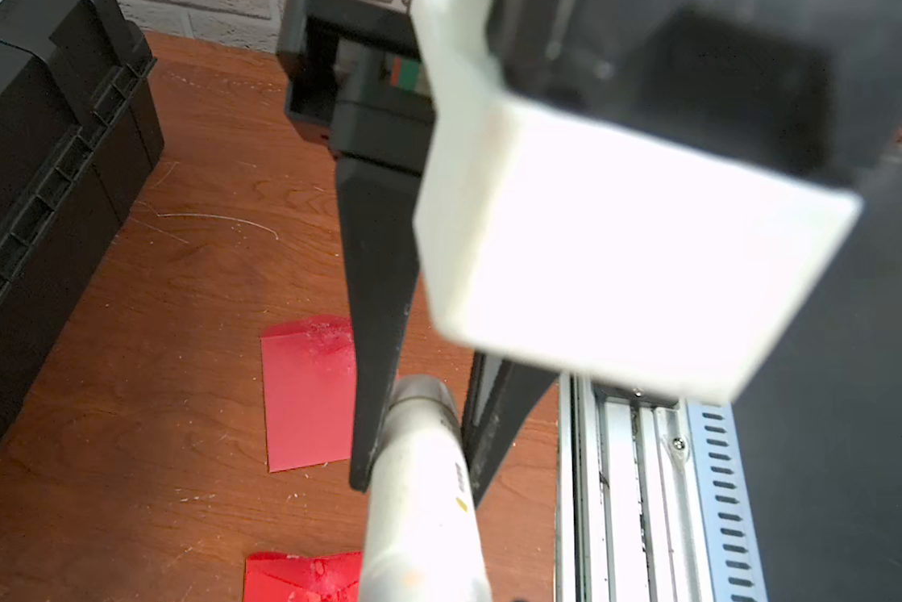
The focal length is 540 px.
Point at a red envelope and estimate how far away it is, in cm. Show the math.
Position in the image: (305, 349)
Endpoints: (306, 319), (314, 464)
Size in pixels = sqrt((314 - 306)^2 + (464 - 319)^2) = 145 px
Physical size ≈ 11.7 cm
Distance = focal length * physical size / size in pixels = 540 * 11.7 / 145 = 43.6 cm
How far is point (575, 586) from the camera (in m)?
0.39
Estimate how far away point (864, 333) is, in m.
0.50
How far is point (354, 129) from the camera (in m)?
0.12
